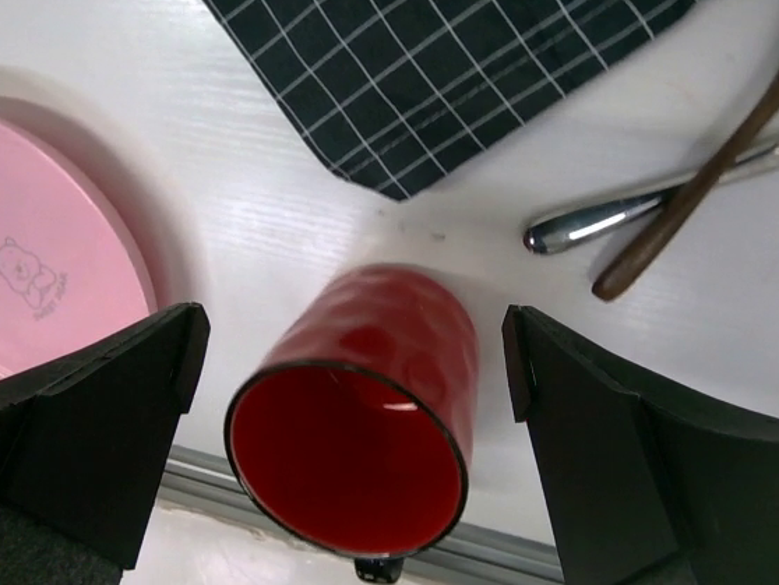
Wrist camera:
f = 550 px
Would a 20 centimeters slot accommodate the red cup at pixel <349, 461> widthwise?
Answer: Yes.
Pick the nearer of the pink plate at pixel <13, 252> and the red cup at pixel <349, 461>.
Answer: The red cup.
